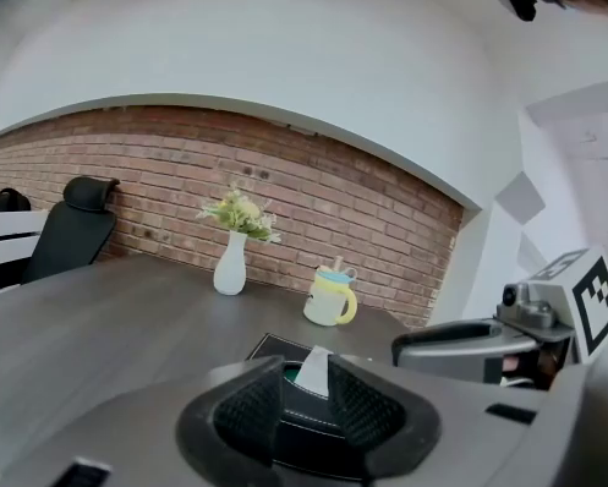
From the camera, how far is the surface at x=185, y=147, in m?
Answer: 0.692 m
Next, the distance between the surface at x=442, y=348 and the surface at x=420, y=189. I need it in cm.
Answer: 97.1 cm
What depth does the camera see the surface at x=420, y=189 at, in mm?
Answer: 850 mm
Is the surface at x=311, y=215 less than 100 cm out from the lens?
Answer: yes
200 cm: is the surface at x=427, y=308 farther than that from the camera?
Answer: no
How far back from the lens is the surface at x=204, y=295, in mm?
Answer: 504 mm
